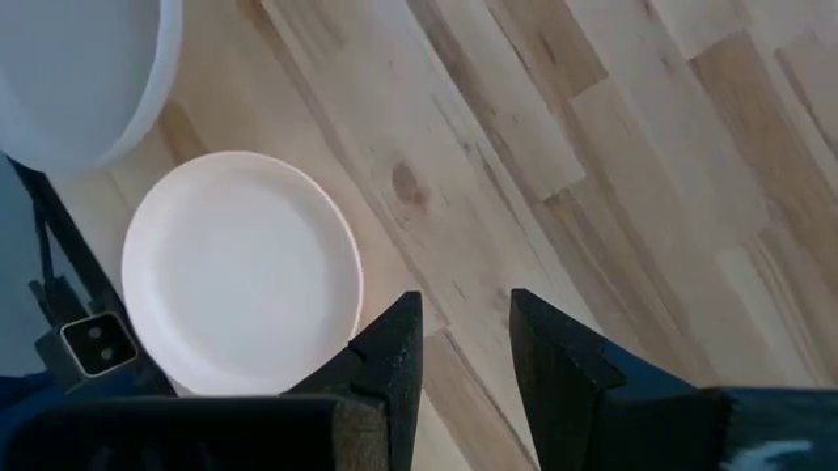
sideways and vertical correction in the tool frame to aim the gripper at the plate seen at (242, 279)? 6.0 in left and 3.5 in down.
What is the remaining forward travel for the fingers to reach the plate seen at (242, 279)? About 7.8 in.
